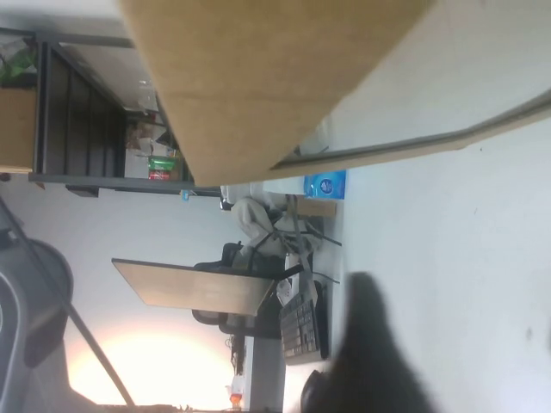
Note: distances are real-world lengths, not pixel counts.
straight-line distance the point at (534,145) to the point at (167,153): 1.93 m
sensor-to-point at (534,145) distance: 0.38 m
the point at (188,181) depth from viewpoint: 1.88 m
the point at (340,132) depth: 1.05 m
